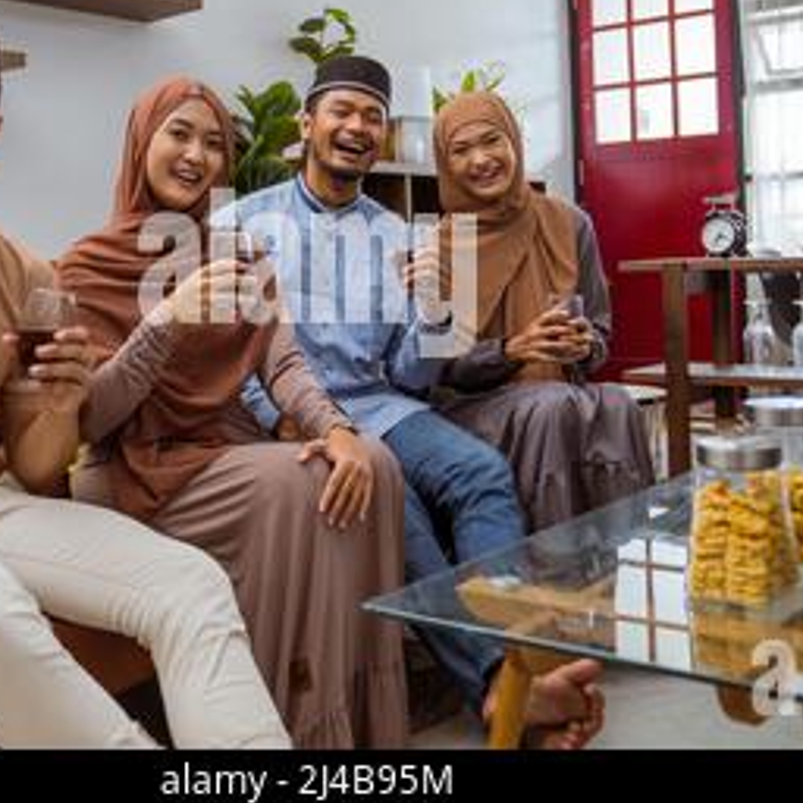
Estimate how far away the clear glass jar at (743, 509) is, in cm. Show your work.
Endpoints: (743, 432), (743, 608)
Real span: about 20.7 cm
Span in the image = 608 - 432 = 176 px
Focal length: about 1130 px
Depth = focal length * real span / span in the image = 1130 * 20.7 / 176 = 132.9 cm
